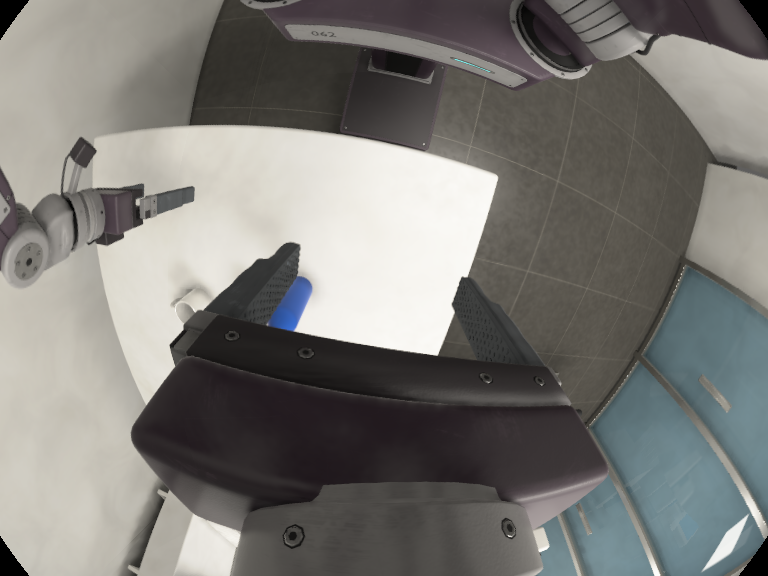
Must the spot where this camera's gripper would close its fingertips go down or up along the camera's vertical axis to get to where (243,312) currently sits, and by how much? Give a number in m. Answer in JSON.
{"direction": "down", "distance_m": 0.018}

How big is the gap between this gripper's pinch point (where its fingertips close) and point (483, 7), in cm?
37.3

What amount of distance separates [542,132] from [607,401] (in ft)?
9.399

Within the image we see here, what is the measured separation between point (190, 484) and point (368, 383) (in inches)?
1.83

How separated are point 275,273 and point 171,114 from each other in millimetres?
1632

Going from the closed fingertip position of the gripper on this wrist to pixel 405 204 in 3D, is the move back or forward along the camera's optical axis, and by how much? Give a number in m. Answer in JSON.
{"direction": "forward", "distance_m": 0.395}

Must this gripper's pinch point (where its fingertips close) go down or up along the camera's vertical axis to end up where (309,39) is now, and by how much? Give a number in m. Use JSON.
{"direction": "up", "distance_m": 0.345}

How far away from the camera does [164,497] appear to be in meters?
1.044

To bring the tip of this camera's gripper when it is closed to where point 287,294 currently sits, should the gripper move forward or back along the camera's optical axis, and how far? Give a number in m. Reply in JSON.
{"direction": "forward", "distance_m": 0.366}

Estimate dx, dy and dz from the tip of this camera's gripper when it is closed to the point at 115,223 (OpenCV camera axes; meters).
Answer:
(-0.301, -0.065, 0.014)

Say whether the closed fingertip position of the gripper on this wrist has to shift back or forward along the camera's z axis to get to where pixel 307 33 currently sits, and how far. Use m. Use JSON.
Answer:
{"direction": "forward", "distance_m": 0.063}

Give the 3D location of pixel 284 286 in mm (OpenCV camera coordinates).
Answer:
(-57, -1, 152)

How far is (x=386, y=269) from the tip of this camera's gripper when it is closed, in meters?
0.460

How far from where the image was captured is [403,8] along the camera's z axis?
209 mm

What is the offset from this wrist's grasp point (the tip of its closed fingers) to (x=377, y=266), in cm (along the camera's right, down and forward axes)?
(-1.2, -4.2, 45.5)

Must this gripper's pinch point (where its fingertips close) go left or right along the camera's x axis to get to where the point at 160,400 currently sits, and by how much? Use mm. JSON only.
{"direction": "left", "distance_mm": 42}

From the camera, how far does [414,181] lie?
55.9 cm

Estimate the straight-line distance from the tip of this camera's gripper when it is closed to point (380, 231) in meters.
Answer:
0.436

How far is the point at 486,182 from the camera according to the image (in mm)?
559

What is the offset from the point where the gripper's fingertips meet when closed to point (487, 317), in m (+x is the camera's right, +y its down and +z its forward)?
(0.058, 0.024, -0.047)
